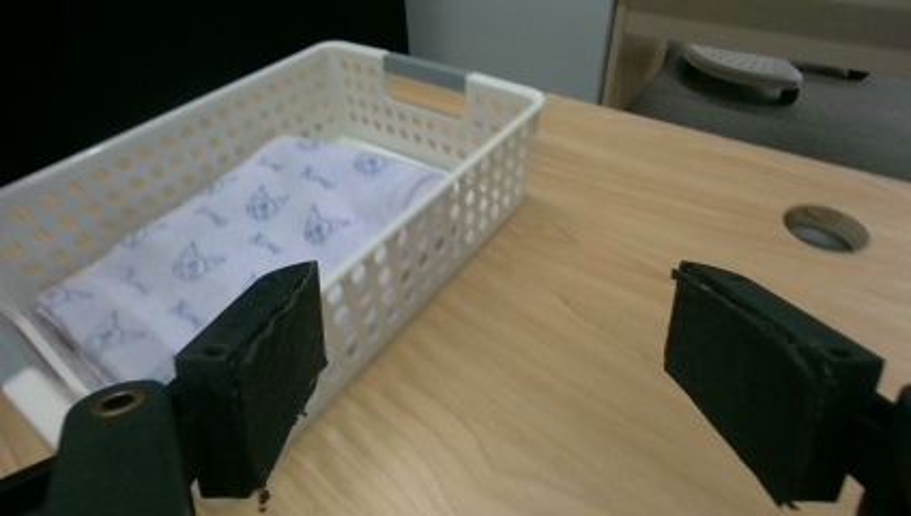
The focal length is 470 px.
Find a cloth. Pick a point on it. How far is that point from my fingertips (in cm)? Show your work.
Where the fingertips would meet: pixel (491, 284), depth ≈ 11.2 cm
Cloth: pixel (312, 198), depth ≈ 30.2 cm
Ahead = object depth − fingertip depth = 30.2 − 11.2 = 19.0 cm
Right of the fingertips ≈ -10.1 cm
Down from the fingertips ≈ -4.4 cm
Distance = √(ahead² + right² + down²) = √(19.0² + (-10.1)² + (-4.4)²) = 22.0 cm
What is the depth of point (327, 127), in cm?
41.8
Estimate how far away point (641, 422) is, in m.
0.226
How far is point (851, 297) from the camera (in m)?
0.272
